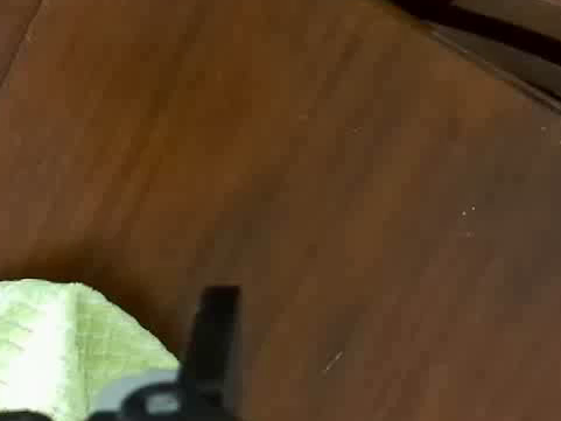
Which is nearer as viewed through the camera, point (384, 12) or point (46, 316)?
point (46, 316)

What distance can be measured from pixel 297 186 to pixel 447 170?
84 mm

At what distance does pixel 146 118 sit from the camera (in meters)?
0.436

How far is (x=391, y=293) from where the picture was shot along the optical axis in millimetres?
473

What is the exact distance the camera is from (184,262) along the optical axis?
0.451 meters

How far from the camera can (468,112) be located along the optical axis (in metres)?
0.464

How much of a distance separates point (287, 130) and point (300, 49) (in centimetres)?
4.2

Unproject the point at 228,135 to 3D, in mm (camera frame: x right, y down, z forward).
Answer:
(-27, -39, 444)

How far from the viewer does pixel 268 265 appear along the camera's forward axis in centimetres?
45.9

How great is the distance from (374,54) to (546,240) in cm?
14.7

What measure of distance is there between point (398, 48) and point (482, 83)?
51mm

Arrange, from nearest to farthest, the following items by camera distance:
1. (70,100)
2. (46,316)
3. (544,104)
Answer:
(46,316) → (70,100) → (544,104)

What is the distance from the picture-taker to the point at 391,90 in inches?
17.90

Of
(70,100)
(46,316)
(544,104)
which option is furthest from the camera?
(544,104)

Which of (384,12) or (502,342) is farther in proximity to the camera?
(502,342)

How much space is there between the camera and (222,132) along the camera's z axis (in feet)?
1.455

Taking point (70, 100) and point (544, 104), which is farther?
point (544, 104)

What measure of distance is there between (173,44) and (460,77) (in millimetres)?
153

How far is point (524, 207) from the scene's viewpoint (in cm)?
47.8

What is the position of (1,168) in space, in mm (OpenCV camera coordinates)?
(-137, -21, 428)

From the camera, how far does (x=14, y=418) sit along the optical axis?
4.35 inches

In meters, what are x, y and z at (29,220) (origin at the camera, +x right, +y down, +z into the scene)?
(-0.125, 0.005, 0.434)

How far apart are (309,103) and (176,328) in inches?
5.44
